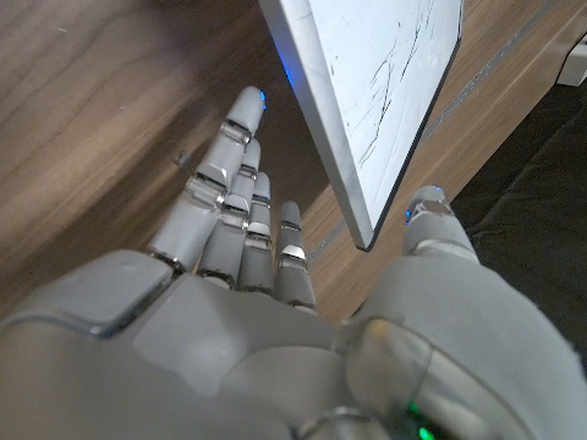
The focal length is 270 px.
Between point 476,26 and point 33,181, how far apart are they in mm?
502

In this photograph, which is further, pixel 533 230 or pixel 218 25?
pixel 533 230

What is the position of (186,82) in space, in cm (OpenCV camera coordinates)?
(-7.2, -8.5, 18.2)

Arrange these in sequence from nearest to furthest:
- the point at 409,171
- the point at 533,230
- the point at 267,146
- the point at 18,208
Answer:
1. the point at 18,208
2. the point at 267,146
3. the point at 409,171
4. the point at 533,230

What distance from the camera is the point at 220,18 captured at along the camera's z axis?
17.9 centimetres

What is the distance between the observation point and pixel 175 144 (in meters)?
0.195

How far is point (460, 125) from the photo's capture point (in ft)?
1.608

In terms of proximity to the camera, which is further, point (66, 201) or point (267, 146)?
point (267, 146)

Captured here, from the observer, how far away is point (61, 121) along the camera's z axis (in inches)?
5.89

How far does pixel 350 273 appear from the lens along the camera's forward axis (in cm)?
50.6

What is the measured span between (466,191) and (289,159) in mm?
530

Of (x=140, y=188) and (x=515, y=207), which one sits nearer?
(x=140, y=188)

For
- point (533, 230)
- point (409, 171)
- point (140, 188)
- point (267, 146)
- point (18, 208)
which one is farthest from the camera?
point (533, 230)

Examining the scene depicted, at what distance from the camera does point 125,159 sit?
7.02 inches

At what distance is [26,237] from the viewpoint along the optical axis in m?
0.161

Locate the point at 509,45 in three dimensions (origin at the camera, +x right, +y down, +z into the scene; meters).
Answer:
(0.346, -0.258, 0.461)

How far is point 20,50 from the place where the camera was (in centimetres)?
12.9

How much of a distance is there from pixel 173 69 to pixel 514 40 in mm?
555

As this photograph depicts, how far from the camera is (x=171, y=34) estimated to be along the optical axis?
16.6 centimetres

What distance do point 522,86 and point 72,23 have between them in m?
0.754

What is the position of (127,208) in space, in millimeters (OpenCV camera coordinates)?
(-121, -8, 193)

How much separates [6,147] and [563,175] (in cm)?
83.3
